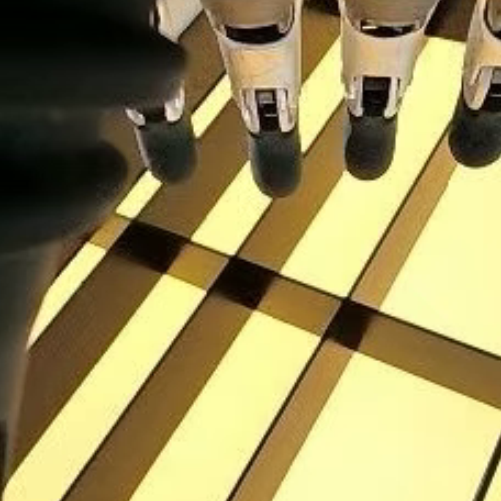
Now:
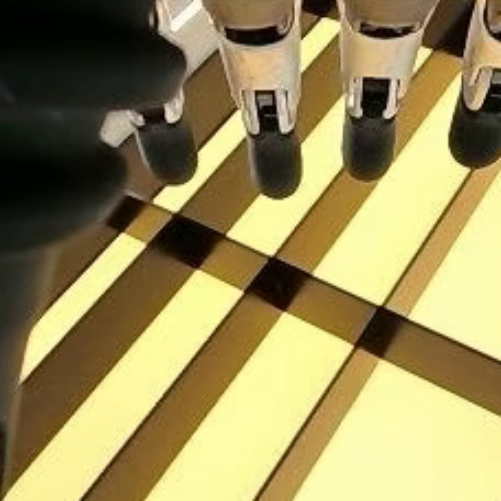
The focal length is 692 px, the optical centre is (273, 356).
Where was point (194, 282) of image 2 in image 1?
[162, 286]
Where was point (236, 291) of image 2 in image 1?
[201, 292]
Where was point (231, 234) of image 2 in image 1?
[195, 237]
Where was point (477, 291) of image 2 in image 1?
[447, 278]
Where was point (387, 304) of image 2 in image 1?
[353, 296]
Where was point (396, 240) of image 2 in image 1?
[364, 226]
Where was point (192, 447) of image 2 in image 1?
[168, 451]
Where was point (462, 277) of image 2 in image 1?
[432, 260]
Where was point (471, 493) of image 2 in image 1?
[448, 479]
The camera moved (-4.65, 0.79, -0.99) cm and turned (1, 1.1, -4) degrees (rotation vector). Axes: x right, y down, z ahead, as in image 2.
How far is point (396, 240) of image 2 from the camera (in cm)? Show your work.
In image 1: (364, 226)
Lens distortion: small
Corrected for the turn = (364, 226) rotated by (-1, -1.1, 4) degrees = (359, 245)
Shift in x = 359 - 396 = -37 px
Pixels from centre = 359 - 273 = 86 px
Depth = (focal length * move right - pixels from centre * move ahead) / shift = (692 * (-4.65) - 86 * (-0.99)) / (-37) = (-3217.8 - (-85.14)) / (-37) = -3132.66 / (-37) = 84.7 cm
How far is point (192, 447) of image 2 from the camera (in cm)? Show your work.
In image 1: (168, 451)
Lens distortion: small
Corrected for the turn = (168, 451) rotated by (-1, -1.1, 4) degrees = (147, 456)
Shift in x = 147 - 192 = -45 px
Pixels from centre = 147 - 273 = -126 px
Depth = (focal length * move right - pixels from centre * move ahead) / shift = (692 * (-4.65) - (-126) * (-0.99)) / (-45) = (-3217.8 - 124.74) / (-45) = -3342.54 / (-45) = 74.3 cm
